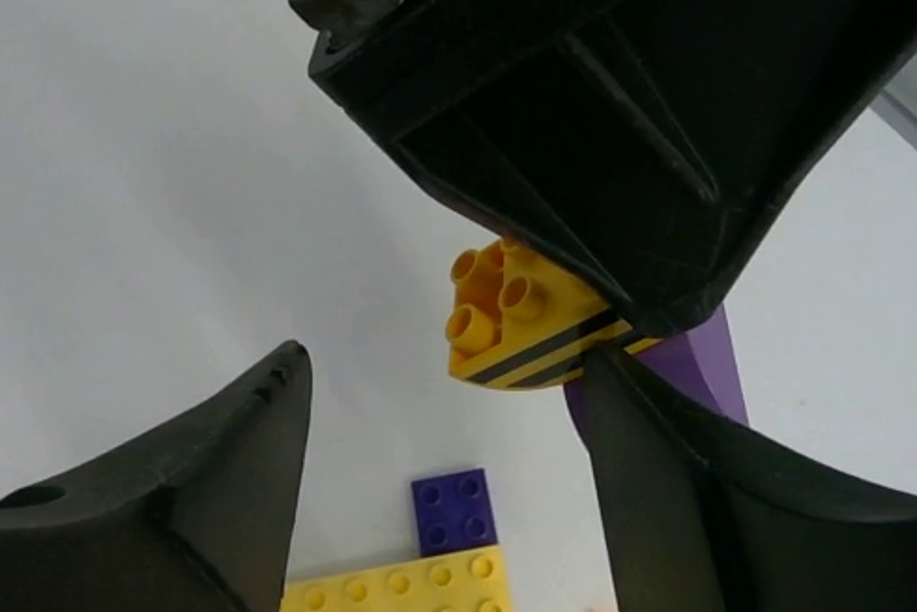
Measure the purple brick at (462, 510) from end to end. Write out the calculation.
True span: about 3.1 cm
Edge pixels: (416, 519), (491, 505)
Span in the image = sqrt((491 - 416)^2 + (519 - 505)^2) = 76 px
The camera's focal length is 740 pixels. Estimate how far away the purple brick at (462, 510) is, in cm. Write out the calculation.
Distance = focal length * true span / span in the image = 740 * 3.1 / 76 = 30.2 cm
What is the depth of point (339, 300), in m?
0.349
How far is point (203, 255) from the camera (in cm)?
35.3
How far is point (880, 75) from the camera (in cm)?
8.1
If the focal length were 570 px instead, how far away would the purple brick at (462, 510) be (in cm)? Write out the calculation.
Distance = focal length * true span / span in the image = 570 * 3.1 / 76 = 23.2 cm
